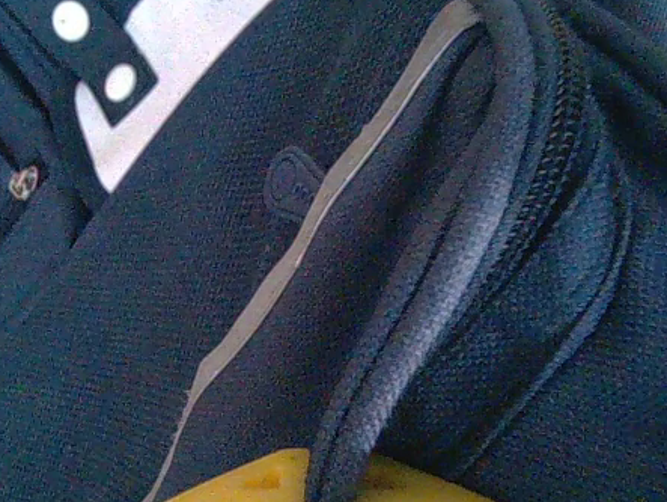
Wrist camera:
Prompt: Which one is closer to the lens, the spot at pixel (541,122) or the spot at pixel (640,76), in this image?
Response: the spot at pixel (541,122)

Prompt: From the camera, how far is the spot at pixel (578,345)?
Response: 8.2 cm

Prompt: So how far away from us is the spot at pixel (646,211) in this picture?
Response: 8.8 cm

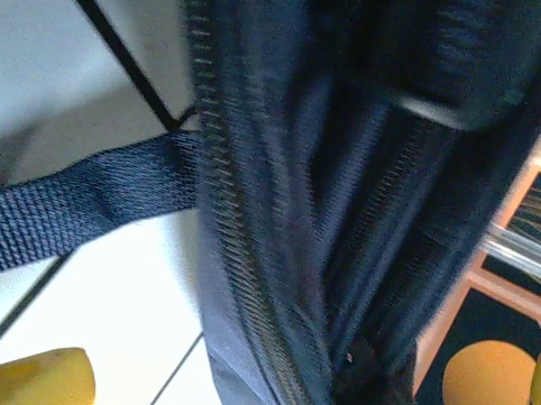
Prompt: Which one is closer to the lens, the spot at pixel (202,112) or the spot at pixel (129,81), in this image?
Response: the spot at pixel (202,112)

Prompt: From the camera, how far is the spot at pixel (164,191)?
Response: 12.6 cm

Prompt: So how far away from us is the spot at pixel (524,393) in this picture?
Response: 72.4 cm

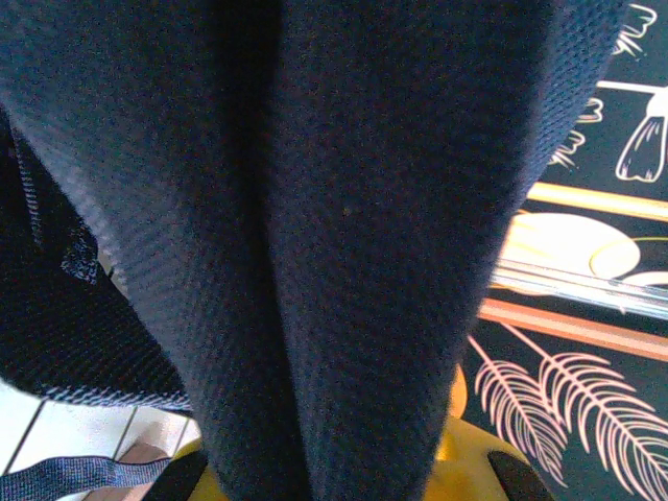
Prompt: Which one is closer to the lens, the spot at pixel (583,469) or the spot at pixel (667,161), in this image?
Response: the spot at pixel (667,161)

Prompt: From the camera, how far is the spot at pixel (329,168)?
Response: 5.0 cm

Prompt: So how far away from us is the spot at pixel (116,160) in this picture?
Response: 5.4 cm

